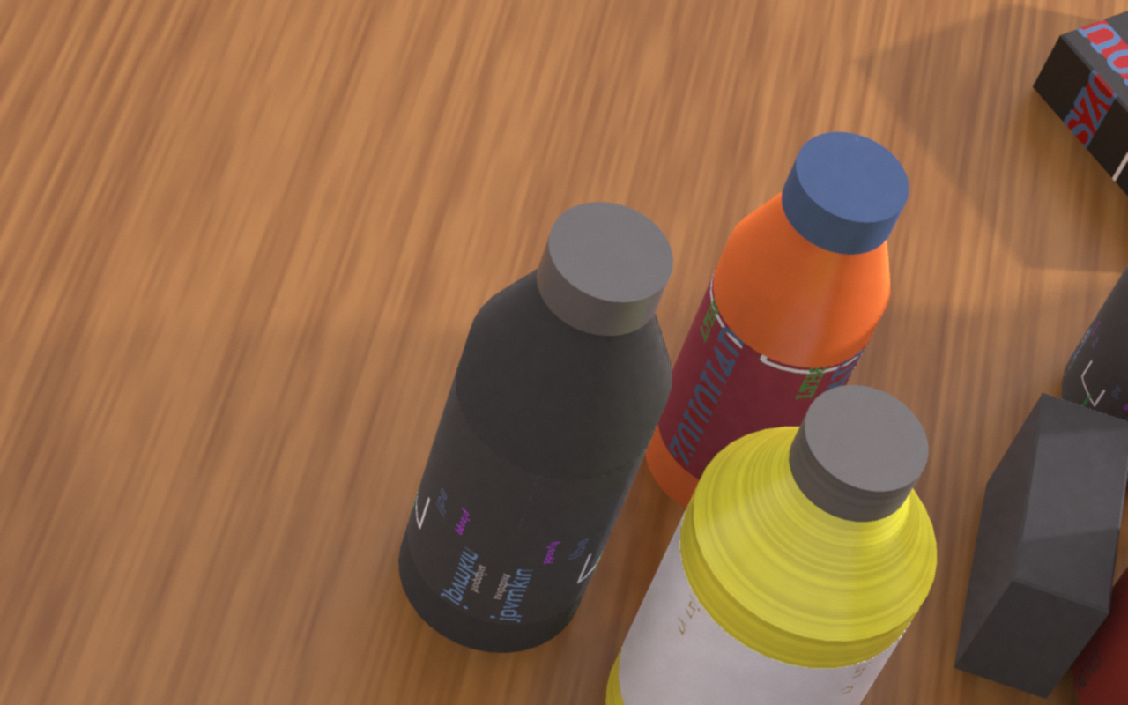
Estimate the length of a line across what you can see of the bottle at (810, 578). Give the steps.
Real size: about 6.1 cm
Endpoints: (681, 518), (909, 624)
Size in pixels = sqrt((909 - 681)^2 + (624 - 518)^2) = 251 px
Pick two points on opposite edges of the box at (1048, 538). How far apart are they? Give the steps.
Real size: about 8.2 cm
Endpoints: (1022, 690), (1073, 402)
Size in pixels = sqrt((1073 - 1022)^2 + (690 - 402)^2) = 292 px
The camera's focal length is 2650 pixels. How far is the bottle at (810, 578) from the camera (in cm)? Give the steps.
Depth = focal length * real size / size in pixels = 2650 * 6.1 / 251 = 64.4 cm
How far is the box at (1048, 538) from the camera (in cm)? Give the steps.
Depth = focal length * real size / size in pixels = 2650 * 8.2 / 292 = 74.4 cm
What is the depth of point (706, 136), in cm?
84.6
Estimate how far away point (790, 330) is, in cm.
68.7
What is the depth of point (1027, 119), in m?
0.883
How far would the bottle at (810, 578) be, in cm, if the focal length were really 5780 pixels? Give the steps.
Depth = focal length * real size / size in pixels = 5780 * 6.1 / 251 = 140.5 cm
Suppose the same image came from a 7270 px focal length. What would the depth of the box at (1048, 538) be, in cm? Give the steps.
Depth = focal length * real size / size in pixels = 7270 * 8.2 / 292 = 204.2 cm
